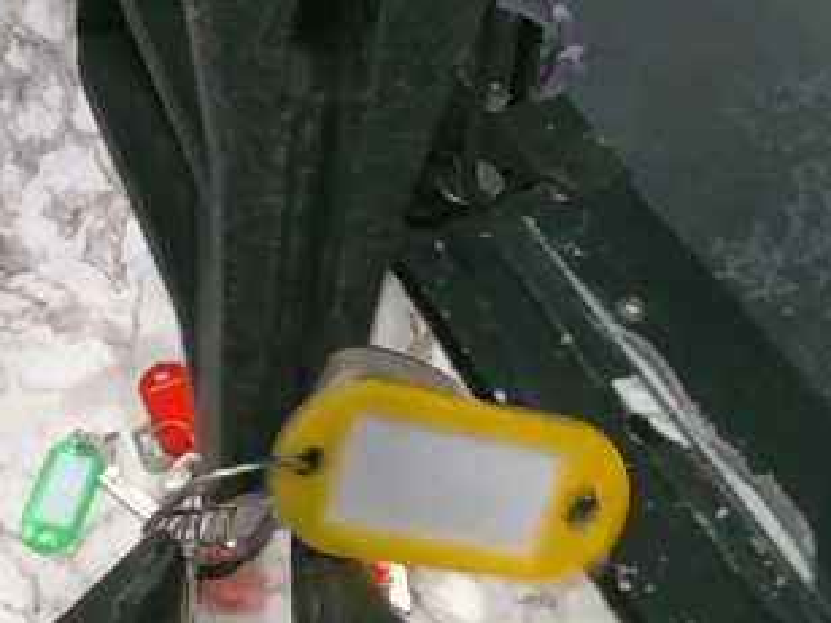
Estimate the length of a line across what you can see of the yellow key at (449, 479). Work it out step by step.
True size ≈ 2.2 cm
Endpoints: (432, 565), (467, 396)
Size in pixels = sqrt((467 - 432)^2 + (565 - 396)^2) = 173 px
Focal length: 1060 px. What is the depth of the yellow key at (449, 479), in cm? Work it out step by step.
Distance from the camera = focal length * true size / size in pixels = 1060 * 2.2 / 173 = 13.5 cm
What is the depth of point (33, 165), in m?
0.510
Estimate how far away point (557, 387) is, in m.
0.436
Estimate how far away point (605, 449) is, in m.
0.135
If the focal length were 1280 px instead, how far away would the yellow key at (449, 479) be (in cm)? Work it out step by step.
Distance from the camera = focal length * true size / size in pixels = 1280 * 2.2 / 173 = 16.3 cm
